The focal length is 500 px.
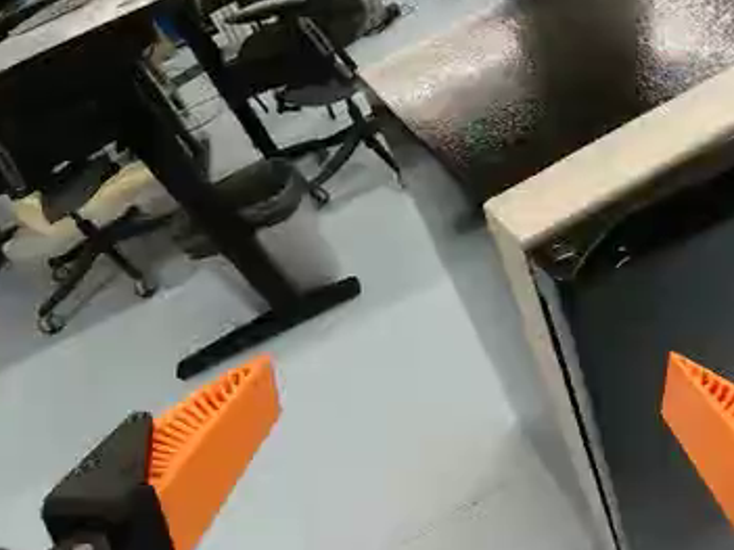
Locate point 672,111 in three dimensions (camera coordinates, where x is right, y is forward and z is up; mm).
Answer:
(196, 286, 106)

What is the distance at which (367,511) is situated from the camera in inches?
41.52

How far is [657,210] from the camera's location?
0.810 feet

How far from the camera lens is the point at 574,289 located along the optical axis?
24.5 cm

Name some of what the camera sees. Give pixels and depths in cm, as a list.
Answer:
- black mini fridge [663, 15]: 37.3 cm

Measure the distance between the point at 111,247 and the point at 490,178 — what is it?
208.2cm

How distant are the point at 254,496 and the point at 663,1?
1.21 metres

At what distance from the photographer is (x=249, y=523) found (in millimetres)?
1163

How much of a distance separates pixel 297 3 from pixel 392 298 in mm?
869

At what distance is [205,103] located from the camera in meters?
3.46

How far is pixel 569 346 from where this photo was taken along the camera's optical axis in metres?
0.28

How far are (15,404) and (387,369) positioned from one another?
1341mm

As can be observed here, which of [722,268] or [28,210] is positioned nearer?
[722,268]

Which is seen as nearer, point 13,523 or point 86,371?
point 13,523

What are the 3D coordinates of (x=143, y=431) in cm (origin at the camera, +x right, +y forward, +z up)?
(-5.7, 14.9, -4.1)

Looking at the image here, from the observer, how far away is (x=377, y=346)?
53.37 inches

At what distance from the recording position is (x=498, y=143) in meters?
0.34

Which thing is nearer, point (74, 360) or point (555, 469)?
point (555, 469)
